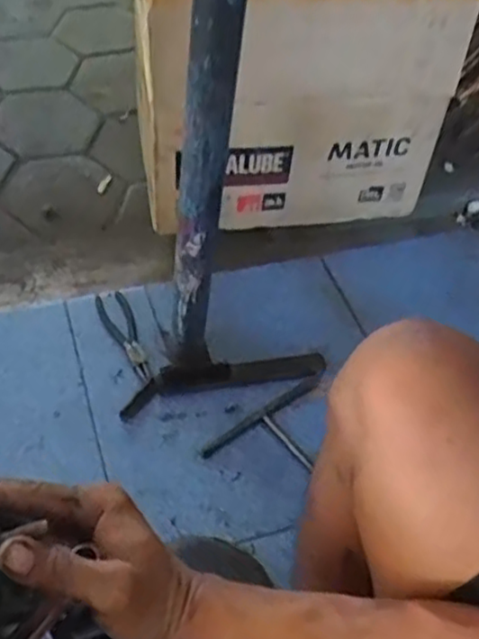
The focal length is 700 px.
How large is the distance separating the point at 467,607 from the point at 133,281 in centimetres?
74.5

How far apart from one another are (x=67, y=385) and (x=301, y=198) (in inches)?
16.94

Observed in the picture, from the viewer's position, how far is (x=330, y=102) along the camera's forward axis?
924mm

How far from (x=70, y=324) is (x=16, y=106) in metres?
0.546

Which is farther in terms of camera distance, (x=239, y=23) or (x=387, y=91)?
(x=387, y=91)

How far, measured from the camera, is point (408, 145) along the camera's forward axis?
3.279 feet

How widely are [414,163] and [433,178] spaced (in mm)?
121

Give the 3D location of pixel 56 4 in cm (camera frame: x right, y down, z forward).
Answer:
(-40.3, -69.2, 150.2)

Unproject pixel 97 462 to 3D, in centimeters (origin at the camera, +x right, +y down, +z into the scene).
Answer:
(-16.9, 17.0, 83.5)

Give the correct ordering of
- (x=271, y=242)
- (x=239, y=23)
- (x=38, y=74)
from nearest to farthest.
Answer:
(x=239, y=23), (x=271, y=242), (x=38, y=74)

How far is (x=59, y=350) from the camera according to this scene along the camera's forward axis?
91.8cm

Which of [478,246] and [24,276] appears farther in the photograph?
[478,246]

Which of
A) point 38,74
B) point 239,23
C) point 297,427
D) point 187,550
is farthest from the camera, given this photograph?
point 38,74

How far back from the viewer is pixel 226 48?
572 millimetres

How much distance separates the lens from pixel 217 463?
0.851 meters

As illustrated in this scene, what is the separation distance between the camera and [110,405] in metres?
0.878

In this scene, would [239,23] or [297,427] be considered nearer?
[239,23]

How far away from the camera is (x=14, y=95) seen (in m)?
1.275

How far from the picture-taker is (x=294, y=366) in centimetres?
94.4

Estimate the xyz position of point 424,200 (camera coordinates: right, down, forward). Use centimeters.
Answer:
(30.1, -19.4, 114.4)

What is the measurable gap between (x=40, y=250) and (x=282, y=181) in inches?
14.89

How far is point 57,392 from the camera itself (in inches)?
34.69

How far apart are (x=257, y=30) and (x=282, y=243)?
0.345m
